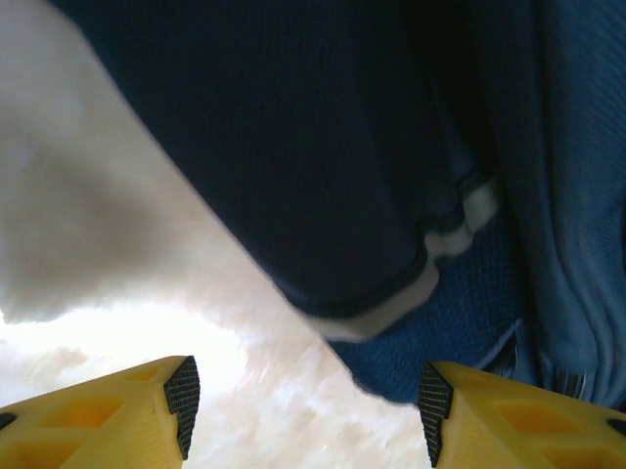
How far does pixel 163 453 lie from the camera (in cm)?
7.4

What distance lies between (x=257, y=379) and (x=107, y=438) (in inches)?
3.78

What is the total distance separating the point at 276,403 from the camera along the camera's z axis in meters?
0.16

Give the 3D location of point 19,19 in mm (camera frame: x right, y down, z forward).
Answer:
(-57, -43, 75)

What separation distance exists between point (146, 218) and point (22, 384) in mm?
56

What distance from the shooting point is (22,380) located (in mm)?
102

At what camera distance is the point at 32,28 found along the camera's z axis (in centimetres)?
7.7

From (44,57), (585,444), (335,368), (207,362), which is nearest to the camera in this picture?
(585,444)

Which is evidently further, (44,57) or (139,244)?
(139,244)

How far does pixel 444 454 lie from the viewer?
80 mm

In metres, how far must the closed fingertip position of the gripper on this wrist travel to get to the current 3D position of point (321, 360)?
0.07

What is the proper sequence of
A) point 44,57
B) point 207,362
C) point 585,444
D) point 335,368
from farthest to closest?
point 335,368
point 207,362
point 44,57
point 585,444

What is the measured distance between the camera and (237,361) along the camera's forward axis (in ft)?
0.46

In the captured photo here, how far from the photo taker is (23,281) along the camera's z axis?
0.09 metres

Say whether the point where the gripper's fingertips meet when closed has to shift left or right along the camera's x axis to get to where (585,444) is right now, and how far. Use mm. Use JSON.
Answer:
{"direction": "right", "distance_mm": 41}

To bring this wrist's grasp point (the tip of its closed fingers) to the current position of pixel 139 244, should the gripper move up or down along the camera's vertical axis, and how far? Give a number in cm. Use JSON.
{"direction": "up", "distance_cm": 3.2}

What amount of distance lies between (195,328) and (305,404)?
73 millimetres

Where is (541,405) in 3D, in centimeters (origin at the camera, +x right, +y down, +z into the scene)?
(4.3, 3.1, 7.0)

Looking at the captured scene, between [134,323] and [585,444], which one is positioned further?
[134,323]

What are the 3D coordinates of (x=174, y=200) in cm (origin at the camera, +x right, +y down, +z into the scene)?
(-3.6, -1.0, 10.5)

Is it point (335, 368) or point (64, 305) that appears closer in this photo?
point (64, 305)

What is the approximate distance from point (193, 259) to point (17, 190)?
4.6 cm

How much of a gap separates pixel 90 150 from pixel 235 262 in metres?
0.05

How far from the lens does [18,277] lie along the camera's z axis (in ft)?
0.30

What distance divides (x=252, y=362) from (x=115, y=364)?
0.05m

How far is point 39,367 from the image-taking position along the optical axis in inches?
4.07

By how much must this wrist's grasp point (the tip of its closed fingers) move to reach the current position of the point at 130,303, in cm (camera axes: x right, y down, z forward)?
(-5.1, -1.5, 1.6)
